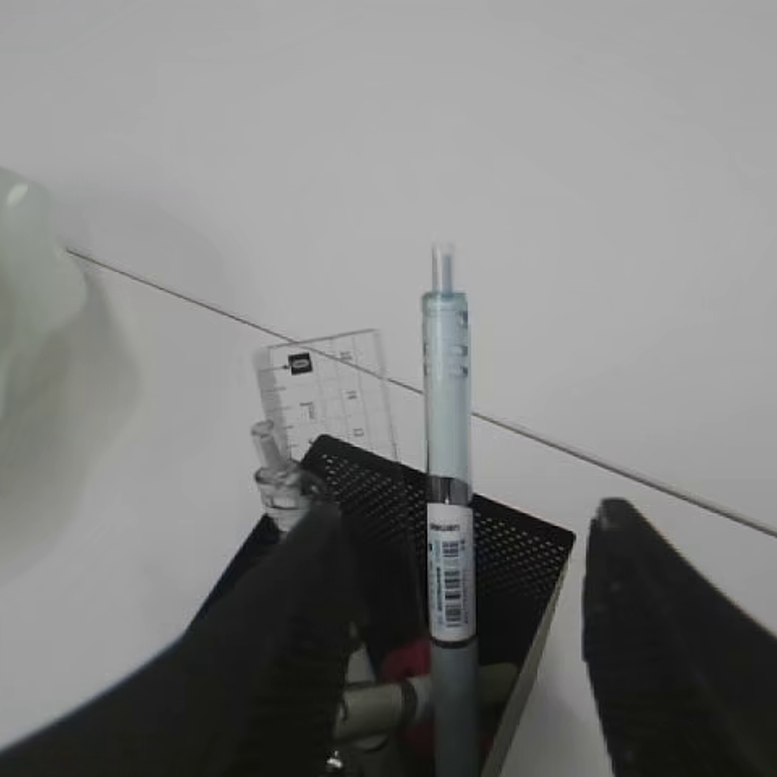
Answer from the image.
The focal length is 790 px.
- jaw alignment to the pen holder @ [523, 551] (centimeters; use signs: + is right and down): (1.7, 5.7)
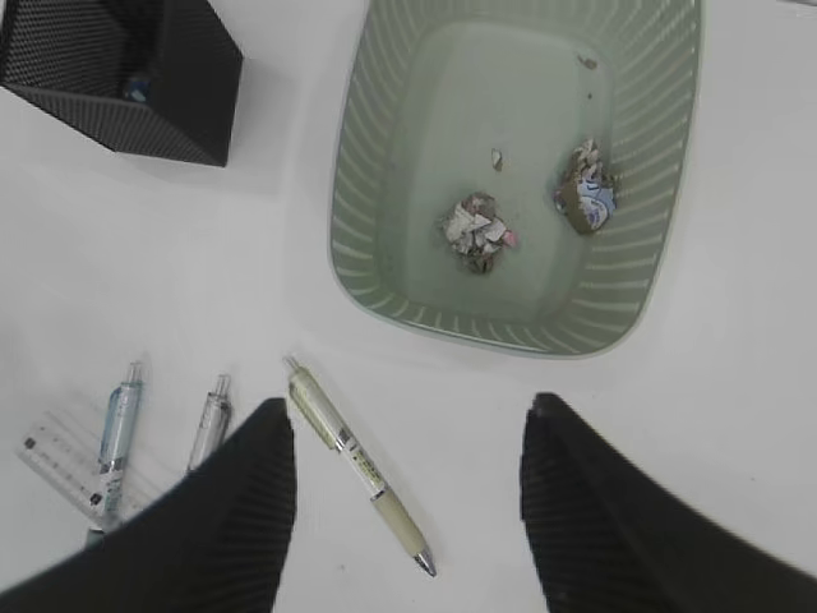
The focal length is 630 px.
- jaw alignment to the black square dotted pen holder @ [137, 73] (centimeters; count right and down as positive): (-15.5, -3.1)
